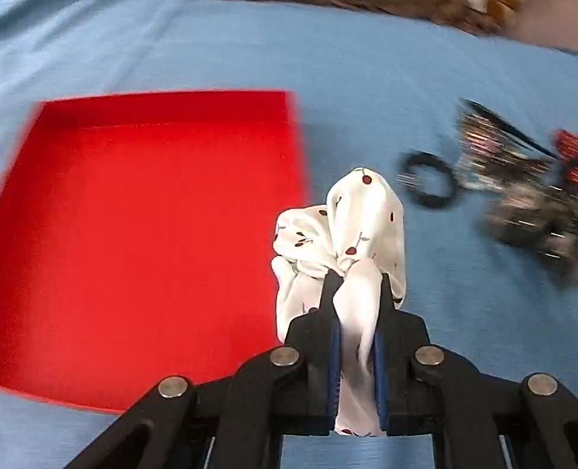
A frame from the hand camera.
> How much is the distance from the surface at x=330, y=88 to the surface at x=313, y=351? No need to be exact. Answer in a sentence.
My estimate is 30 centimeters.
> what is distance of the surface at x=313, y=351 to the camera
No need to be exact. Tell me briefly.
About 9 centimeters from the camera.
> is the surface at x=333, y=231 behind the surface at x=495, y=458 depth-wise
Yep.
